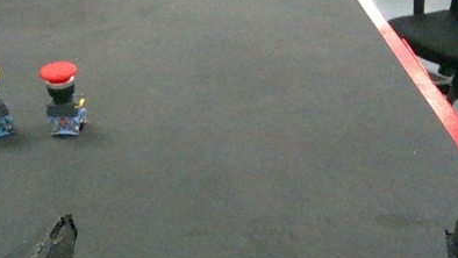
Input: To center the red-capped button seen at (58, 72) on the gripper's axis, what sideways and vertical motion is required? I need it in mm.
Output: 184 left / 133 down
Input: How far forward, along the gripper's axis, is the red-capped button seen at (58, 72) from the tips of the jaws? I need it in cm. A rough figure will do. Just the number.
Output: 38
